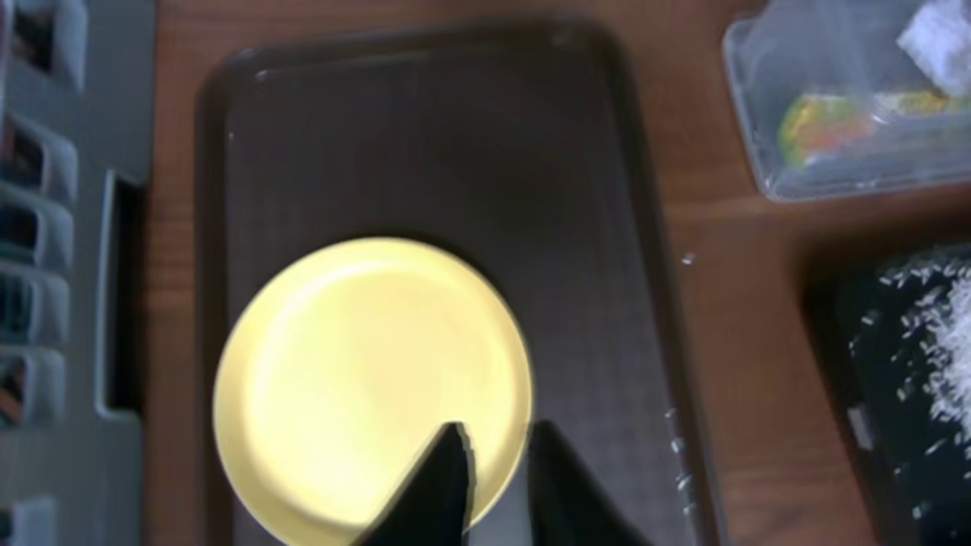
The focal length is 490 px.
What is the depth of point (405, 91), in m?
0.352
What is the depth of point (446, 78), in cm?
35.4
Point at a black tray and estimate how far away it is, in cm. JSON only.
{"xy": [449, 138], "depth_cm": 34.5}
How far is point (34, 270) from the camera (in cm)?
25.0
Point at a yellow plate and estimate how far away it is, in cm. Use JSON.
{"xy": [375, 349], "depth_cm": 31.1}
